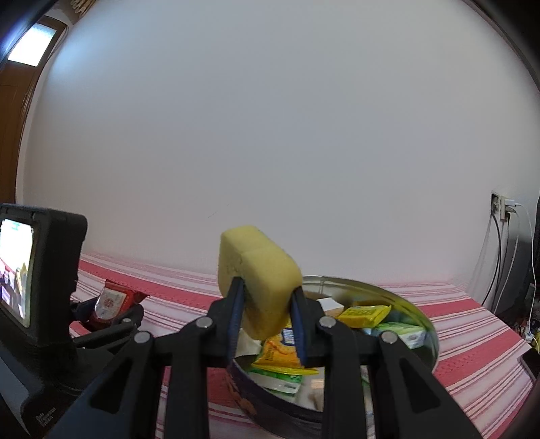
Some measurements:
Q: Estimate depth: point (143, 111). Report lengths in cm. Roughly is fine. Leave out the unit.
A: 40
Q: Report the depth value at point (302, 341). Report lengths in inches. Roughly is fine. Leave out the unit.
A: 3
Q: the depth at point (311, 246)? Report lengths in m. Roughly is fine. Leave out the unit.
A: 0.43
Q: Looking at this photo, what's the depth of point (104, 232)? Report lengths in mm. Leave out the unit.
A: 472
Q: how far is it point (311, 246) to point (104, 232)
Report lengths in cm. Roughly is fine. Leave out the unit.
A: 56
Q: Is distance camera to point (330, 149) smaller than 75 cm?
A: Yes.
